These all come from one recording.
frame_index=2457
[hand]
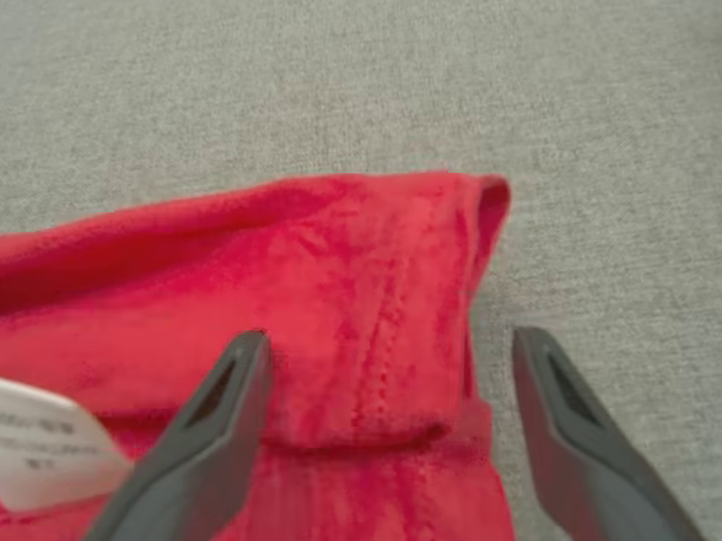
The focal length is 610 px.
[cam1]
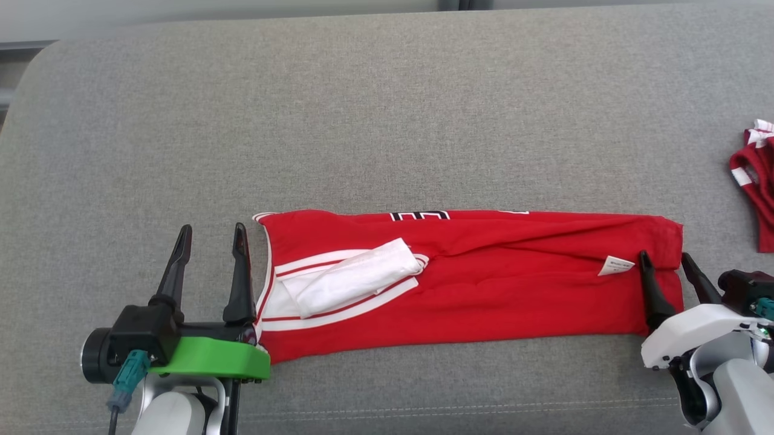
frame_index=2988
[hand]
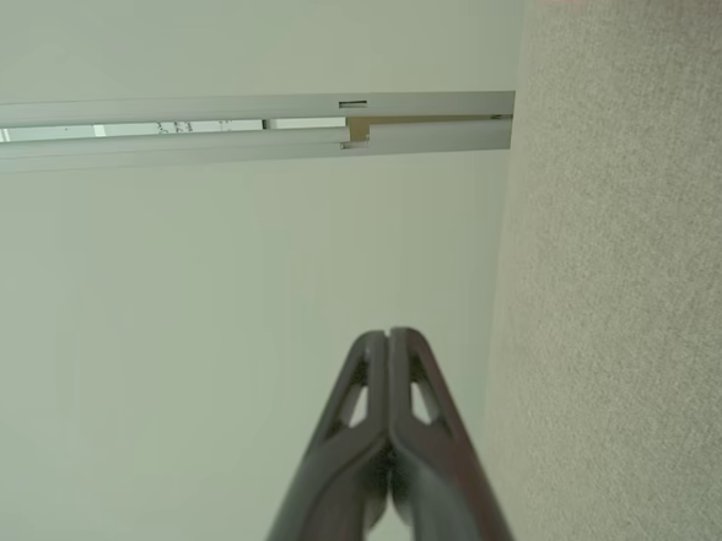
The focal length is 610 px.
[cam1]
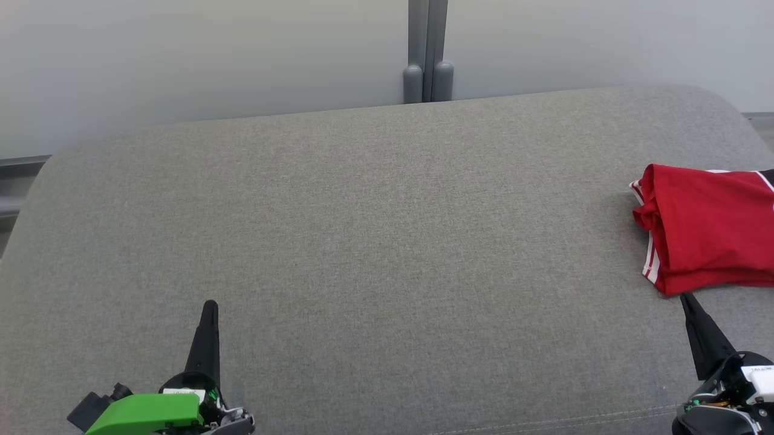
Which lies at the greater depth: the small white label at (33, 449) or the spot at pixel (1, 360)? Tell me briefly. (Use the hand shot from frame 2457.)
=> The spot at pixel (1, 360), by depth.
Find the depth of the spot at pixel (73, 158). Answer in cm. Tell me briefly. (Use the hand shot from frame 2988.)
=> Maybe 69.0 cm.
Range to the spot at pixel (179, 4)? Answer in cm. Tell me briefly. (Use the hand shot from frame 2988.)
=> Approximately 63.1 cm.
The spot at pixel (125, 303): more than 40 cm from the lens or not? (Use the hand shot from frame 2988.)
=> yes
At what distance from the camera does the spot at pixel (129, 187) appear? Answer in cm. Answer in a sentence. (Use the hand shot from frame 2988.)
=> The spot at pixel (129, 187) sits about 71.1 cm away.
